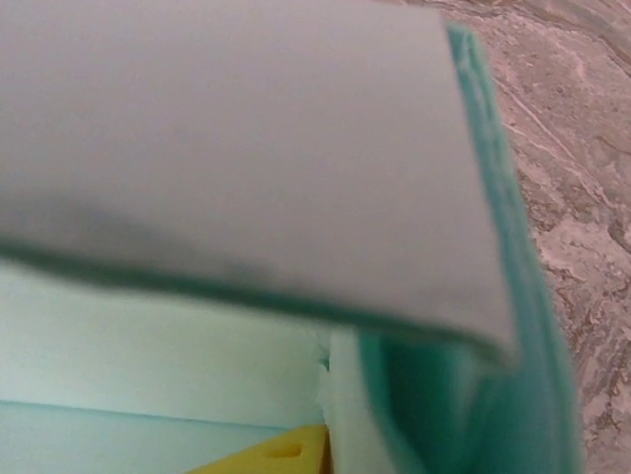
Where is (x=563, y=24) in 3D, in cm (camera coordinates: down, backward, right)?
(-11.7, -26.3, 13.6)

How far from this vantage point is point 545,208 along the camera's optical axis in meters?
0.229

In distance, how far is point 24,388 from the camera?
0.109m

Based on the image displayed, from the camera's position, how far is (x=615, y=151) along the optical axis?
246 millimetres

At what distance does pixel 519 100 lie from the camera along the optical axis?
0.243 metres

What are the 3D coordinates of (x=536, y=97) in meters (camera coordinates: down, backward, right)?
(-0.072, -0.246, 0.114)

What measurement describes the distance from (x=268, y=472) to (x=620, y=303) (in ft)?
0.706

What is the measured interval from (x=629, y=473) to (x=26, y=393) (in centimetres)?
23.2

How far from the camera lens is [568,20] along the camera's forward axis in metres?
0.264

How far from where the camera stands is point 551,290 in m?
0.217

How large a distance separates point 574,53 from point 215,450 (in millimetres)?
266

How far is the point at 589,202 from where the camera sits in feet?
0.768

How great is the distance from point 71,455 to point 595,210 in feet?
0.784

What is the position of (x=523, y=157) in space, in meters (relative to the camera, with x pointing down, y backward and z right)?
(-0.039, -0.234, 0.102)

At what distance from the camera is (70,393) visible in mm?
110

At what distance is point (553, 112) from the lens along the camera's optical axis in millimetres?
245

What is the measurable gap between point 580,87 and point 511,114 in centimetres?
4.9
